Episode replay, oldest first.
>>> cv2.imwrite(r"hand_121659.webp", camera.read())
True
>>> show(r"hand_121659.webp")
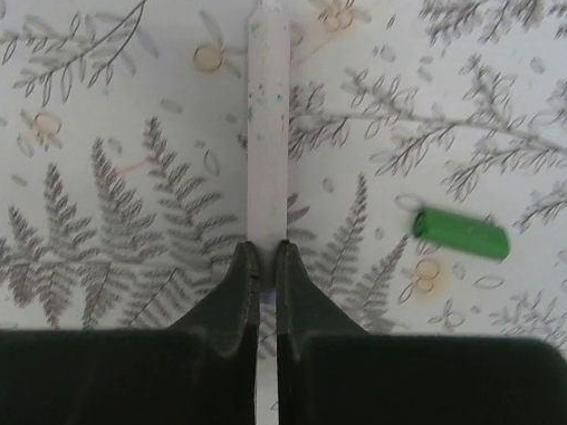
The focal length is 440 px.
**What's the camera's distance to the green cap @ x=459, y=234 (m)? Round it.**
0.15

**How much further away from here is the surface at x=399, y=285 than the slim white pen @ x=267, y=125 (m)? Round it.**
0.03

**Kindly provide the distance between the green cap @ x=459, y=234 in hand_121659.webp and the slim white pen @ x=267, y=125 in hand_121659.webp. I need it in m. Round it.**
0.08

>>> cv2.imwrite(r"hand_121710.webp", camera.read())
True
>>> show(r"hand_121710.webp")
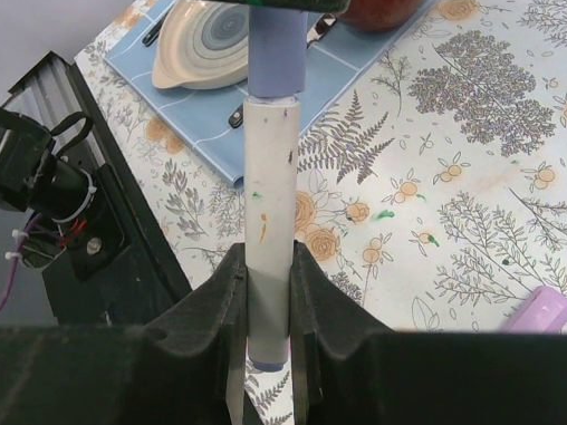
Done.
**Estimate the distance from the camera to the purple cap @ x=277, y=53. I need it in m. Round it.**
0.09

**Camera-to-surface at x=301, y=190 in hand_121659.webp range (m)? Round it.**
0.15

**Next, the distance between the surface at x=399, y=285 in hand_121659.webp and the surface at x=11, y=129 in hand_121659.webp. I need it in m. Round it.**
0.14

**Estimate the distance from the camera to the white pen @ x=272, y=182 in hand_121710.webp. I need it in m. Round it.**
0.10

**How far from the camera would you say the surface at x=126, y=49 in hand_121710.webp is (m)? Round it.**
0.58

